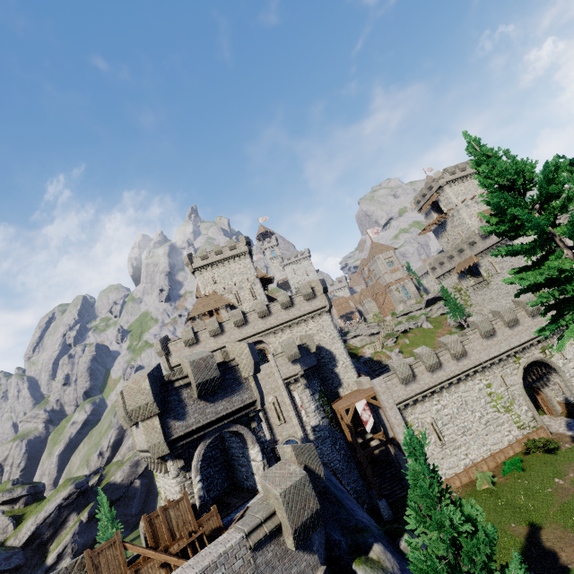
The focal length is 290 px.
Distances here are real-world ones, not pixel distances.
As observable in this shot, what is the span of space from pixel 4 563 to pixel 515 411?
71.3 meters

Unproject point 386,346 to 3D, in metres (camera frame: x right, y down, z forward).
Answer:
(21.20, 12.76, 61.41)

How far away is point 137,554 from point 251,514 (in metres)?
4.97

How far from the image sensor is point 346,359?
3425cm

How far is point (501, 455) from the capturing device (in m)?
26.4

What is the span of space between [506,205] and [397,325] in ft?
182

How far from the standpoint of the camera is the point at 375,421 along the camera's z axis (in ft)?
103

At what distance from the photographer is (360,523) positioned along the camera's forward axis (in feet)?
43.6

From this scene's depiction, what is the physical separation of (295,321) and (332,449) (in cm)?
1401

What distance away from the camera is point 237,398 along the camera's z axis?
15.3 meters

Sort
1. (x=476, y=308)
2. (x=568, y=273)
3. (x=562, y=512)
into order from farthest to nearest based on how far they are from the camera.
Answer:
(x=476, y=308), (x=562, y=512), (x=568, y=273)

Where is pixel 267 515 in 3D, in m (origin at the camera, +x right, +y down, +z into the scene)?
(-0.66, 7.86, 9.88)

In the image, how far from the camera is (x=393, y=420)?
2642cm

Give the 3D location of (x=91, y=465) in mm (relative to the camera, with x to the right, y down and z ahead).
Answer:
(-45497, 41522, 66938)

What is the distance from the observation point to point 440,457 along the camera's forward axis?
2619 cm

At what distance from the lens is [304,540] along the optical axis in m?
9.77

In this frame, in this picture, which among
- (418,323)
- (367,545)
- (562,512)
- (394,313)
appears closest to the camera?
(367,545)

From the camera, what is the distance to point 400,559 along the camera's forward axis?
12.7m

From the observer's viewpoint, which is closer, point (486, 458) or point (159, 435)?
point (159, 435)

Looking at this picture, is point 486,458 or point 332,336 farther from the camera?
point 332,336

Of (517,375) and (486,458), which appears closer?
(486,458)

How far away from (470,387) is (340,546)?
22.6 metres

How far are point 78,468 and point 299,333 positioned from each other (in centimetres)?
7215
